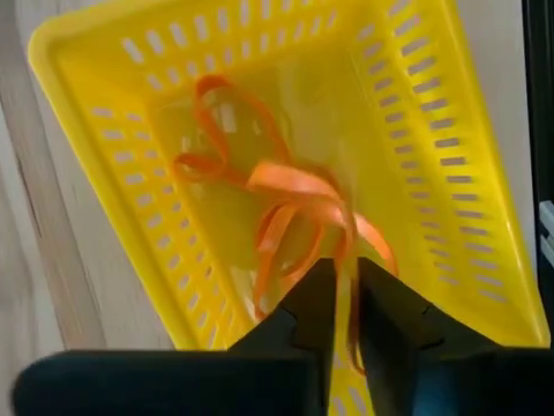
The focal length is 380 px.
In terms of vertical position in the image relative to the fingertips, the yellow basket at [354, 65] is further up.
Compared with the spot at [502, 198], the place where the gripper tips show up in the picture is lower.
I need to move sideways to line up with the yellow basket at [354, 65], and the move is 7 millimetres to the right.
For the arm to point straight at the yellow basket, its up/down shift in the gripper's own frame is 59 millimetres up.
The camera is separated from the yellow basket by 158 millimetres.
